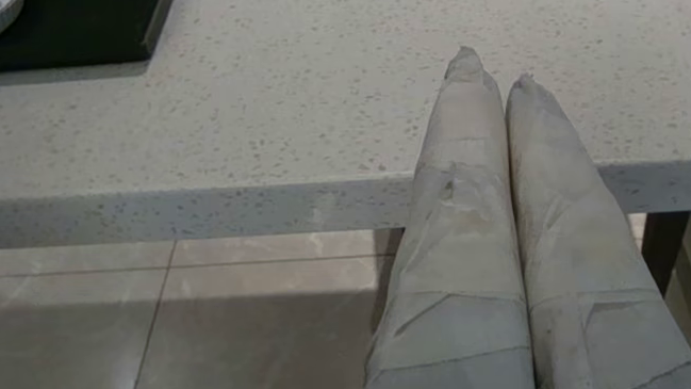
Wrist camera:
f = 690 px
What's the depth to pixel (x=212, y=255) (feet)? No need to be exact.
About 4 ft.

What is the true 3D distance from pixel (x=183, y=317) to pixel (x=68, y=167) (feet)? No need to be exact.
They're about 3 ft apart.

What's the distance to pixel (x=200, y=326) from the camera position (feet)? No need to be exact.
I'd estimate 4 ft.

Hey, which is nearer the camera, pixel (x=128, y=307) or pixel (x=378, y=0)?
Should be pixel (x=378, y=0).

Tell me the distance from the viewpoint to pixel (x=68, y=167). In feet, please. No need to be exact.
Maybe 1 ft.

Determine whether pixel (x=112, y=266) is positioned at a distance of less than 3.5 ft from the camera. Yes or no?
No.

